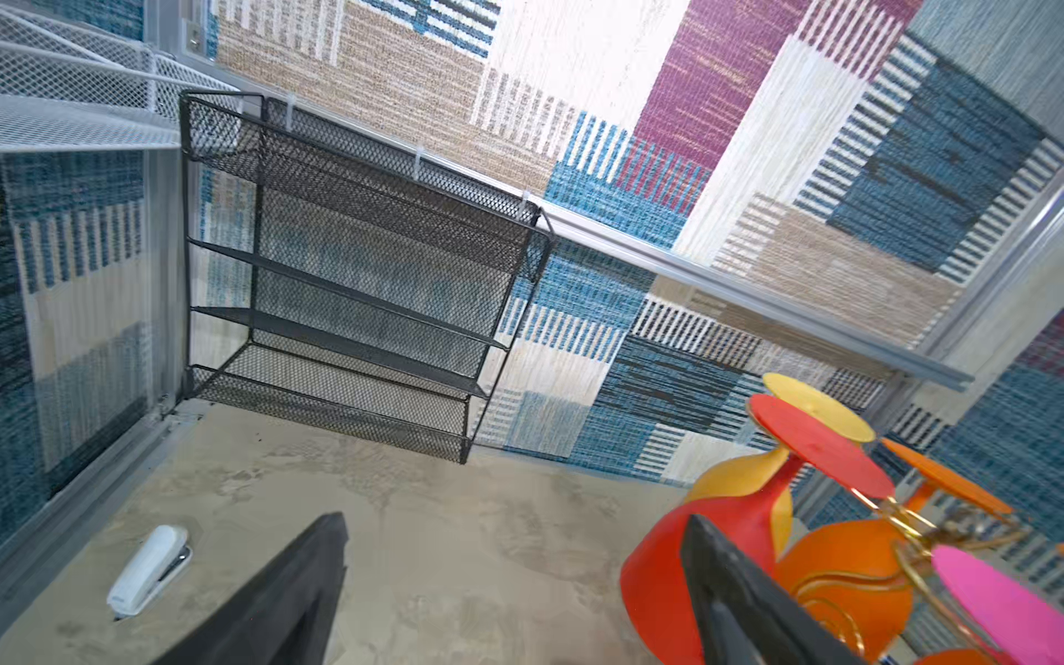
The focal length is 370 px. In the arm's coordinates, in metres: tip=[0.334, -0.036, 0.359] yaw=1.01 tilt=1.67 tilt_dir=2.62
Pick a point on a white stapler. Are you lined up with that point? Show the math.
White stapler: pixel (150, 569)
Where the gripper would land if lowered vertically: below the image
Gap right in the image ~ -0.208 m
Gap up in the image ~ 0.158 m
Image right, in the arm's axes = (cos(yaw), sin(yaw)) = (cos(1.01), sin(1.01)) = (0.532, 0.847)
Image up, in the arm's axes = (-sin(yaw), cos(yaw)) = (-0.847, 0.532)
Move = gap right * image right + gap up * image up = -0.208 * (0.532, 0.847) + 0.158 * (-0.847, 0.532) = (-0.244, -0.092) m
New position = tip + move = (0.334, -0.036) + (-0.244, -0.092) = (0.090, -0.128) m
Length of the move = sqrt((-0.244)**2 + (-0.092)**2) = 0.261 m
Lined up (within 0.02 m)? 0.261 >= 0.02, so no
